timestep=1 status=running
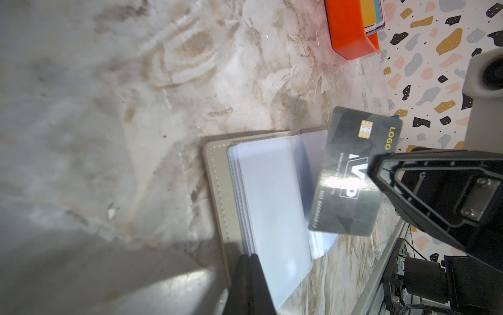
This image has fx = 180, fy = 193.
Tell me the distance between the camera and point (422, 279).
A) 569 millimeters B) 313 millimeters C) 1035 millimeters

B) 313 millimeters

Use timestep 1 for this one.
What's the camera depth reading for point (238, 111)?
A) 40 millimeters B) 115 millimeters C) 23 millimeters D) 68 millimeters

B) 115 millimeters

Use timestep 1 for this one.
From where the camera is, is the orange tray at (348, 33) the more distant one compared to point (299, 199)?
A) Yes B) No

A) Yes

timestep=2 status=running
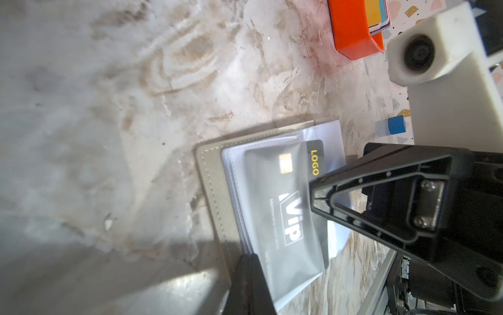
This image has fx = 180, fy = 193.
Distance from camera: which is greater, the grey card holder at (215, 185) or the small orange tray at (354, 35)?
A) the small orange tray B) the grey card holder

A) the small orange tray

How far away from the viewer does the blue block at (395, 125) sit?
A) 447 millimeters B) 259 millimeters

A) 447 millimeters

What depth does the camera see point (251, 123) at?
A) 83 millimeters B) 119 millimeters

B) 119 millimeters

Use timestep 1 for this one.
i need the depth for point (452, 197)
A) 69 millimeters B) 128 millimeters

B) 128 millimeters

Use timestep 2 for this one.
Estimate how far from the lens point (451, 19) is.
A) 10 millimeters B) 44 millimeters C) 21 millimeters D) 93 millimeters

D) 93 millimeters

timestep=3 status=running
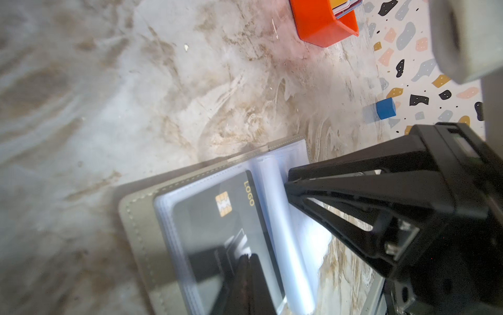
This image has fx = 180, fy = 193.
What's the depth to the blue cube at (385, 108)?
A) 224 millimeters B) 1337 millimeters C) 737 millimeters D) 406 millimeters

D) 406 millimeters

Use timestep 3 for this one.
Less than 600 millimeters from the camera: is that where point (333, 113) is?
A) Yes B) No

A) Yes

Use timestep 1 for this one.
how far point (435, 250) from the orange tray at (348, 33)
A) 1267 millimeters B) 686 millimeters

B) 686 millimeters

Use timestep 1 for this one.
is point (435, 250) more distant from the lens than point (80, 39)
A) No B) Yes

B) Yes

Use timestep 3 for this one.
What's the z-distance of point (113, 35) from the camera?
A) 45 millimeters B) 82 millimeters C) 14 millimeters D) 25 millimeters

B) 82 millimeters

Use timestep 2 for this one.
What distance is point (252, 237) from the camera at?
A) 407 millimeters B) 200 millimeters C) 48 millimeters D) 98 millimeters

D) 98 millimeters

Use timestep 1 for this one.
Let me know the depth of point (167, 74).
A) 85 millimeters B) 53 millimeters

A) 85 millimeters

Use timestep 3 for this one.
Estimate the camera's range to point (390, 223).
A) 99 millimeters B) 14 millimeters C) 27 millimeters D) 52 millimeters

A) 99 millimeters

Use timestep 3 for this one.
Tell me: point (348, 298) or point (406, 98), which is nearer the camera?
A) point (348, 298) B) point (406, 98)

A) point (348, 298)

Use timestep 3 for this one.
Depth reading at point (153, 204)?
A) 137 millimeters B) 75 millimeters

B) 75 millimeters

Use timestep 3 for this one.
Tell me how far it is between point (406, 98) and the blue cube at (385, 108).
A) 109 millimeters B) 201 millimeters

B) 201 millimeters

